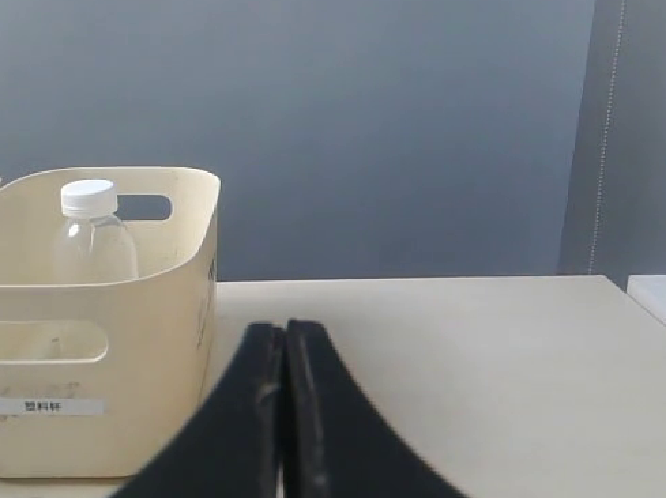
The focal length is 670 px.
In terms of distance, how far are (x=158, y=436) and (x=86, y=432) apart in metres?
0.044

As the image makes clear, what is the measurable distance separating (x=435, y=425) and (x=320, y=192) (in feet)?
1.792

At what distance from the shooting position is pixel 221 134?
944mm

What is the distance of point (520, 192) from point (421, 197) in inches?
5.98

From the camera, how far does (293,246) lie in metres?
1.023

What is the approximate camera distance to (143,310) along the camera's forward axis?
388 millimetres

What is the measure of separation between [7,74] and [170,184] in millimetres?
444

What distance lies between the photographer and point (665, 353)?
59.9cm

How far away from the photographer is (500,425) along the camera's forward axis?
1.646ft

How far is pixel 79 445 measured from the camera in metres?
0.422

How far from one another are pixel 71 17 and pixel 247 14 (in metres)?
0.234

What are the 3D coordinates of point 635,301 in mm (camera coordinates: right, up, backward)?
(293, -49, -687)

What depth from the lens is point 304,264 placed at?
40.82 inches

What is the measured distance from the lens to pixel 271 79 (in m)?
0.924

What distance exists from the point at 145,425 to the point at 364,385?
184 millimetres

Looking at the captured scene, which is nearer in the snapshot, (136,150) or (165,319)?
(165,319)

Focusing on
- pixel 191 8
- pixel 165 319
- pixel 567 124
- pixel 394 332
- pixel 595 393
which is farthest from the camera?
pixel 567 124

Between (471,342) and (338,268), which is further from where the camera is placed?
(338,268)

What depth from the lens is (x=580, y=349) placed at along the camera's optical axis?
1.980 feet

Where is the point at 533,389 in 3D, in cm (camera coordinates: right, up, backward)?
(15.3, -10.7, -54.4)

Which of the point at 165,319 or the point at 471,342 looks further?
the point at 471,342

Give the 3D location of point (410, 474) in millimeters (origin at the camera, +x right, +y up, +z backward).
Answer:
(8, -24, -76)

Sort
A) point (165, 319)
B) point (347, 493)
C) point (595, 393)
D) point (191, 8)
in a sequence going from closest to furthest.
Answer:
point (347, 493), point (165, 319), point (595, 393), point (191, 8)
